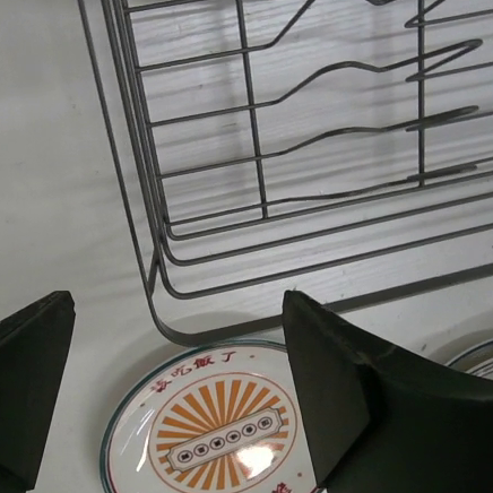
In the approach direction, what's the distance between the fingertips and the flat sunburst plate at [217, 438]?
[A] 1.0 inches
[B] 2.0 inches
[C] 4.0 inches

A

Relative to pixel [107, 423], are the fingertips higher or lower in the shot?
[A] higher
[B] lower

A

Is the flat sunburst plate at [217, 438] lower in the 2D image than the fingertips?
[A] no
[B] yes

B

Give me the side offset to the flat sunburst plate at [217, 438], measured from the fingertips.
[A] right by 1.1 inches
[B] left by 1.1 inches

A

